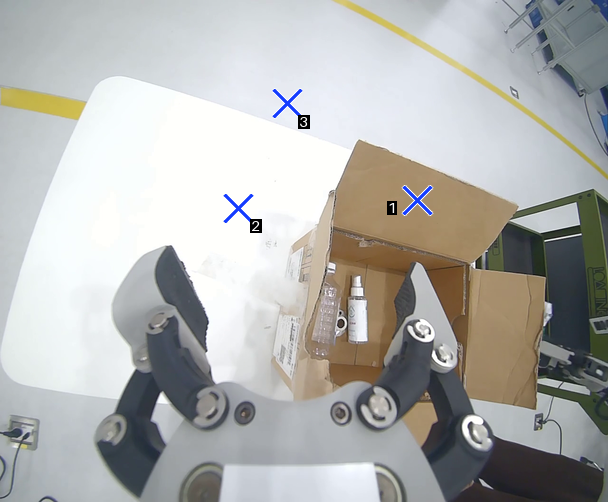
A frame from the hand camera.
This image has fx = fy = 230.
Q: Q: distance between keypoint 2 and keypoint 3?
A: 1074 millimeters
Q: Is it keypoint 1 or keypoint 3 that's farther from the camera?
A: keypoint 3
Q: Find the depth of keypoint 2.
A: 463 millimeters
